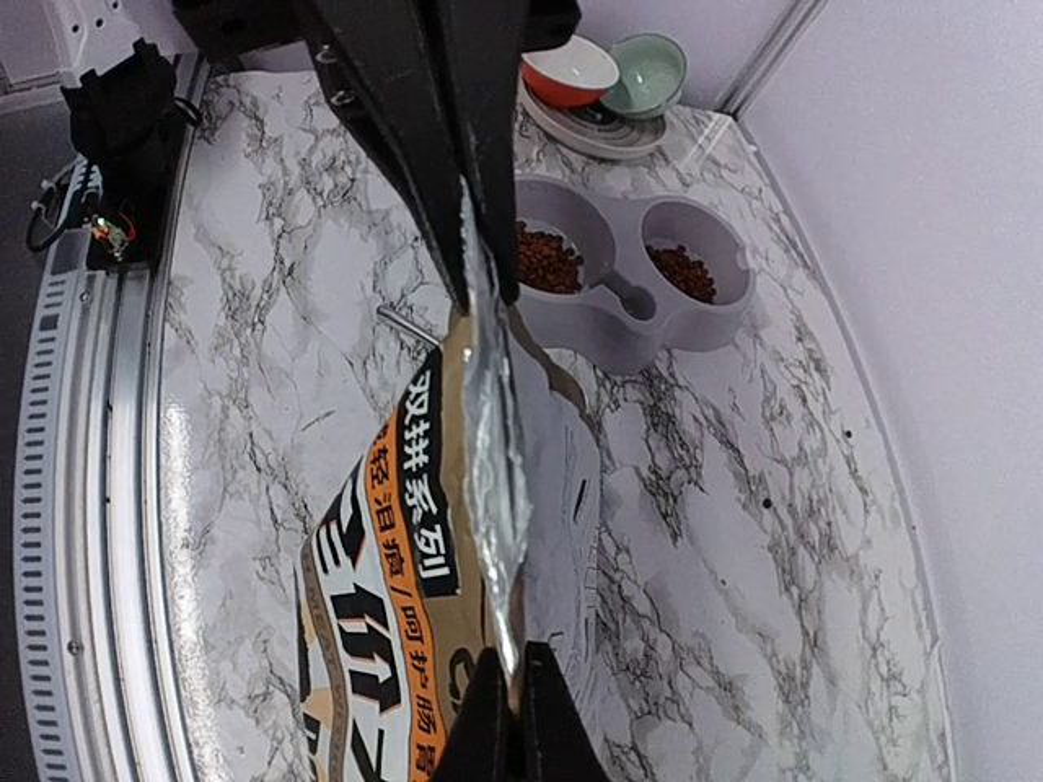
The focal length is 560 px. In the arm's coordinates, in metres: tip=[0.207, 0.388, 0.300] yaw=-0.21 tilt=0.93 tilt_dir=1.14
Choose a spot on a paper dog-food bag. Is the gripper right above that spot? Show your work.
Paper dog-food bag: pixel (393, 606)
Going straight down, the gripper lands at: (514, 672)
Gap right in the image ~ -0.018 m
Gap up in the image ~ 0.014 m
Image right, in the arm's axes = (cos(yaw), sin(yaw)) = (cos(-0.21), sin(-0.21)) = (0.978, -0.208)
Image up, in the arm's axes = (-sin(yaw), cos(yaw)) = (0.208, 0.978)
Move = gap right * image right + gap up * image up = -0.018 * (0.978, -0.208) + 0.014 * (0.208, 0.978) = (-0.015, 0.017) m
New position = tip + move = (0.207, 0.388) + (-0.015, 0.017) = (0.192, 0.405) m
Length of the move = sqrt((-0.015)**2 + 0.017**2) = 0.023 m
Lined up (within 0.02 m)? 0.023 >= 0.02, so no
